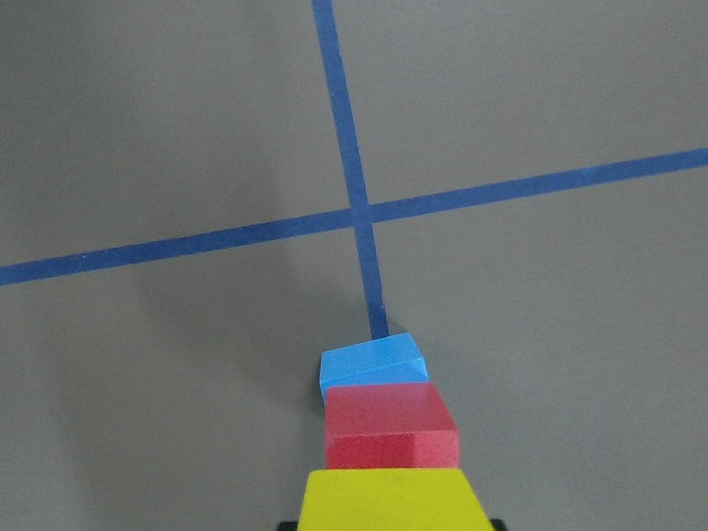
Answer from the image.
From where this photo was taken, how far away is the yellow block?
Approx. 0.144 m.

distance point (194, 509) and the blue block at (372, 363)
Approx. 0.143 m.

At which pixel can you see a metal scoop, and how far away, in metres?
Not in this picture.

Tell me the distance from the viewpoint to the red block.
Approx. 0.198 m.

